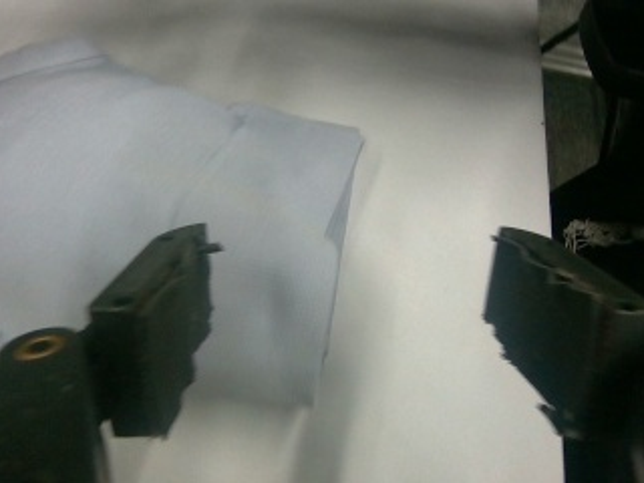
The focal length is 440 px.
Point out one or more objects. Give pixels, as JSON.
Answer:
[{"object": "folded pale blue cloth garment", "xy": [133, 202]}]

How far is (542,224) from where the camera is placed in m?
0.22

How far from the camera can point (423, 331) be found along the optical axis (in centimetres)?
19.1

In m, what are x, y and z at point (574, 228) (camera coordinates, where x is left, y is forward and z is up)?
(-0.153, 0.267, 0.008)

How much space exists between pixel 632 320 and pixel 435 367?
12.4 centimetres

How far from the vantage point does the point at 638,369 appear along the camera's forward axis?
70 mm

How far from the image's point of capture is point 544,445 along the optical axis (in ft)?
0.57

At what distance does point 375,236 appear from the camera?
0.688ft

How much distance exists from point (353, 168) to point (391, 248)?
0.05 metres

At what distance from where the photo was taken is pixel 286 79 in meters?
0.25

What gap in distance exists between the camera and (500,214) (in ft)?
0.71

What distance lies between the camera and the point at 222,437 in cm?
17.1

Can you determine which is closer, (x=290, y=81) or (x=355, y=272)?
(x=355, y=272)

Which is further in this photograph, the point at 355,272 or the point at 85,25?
the point at 85,25

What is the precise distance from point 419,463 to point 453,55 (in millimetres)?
222

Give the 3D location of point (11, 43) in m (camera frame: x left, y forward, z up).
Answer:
(0.188, 0.257, 0.120)

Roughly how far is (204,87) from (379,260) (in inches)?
5.55
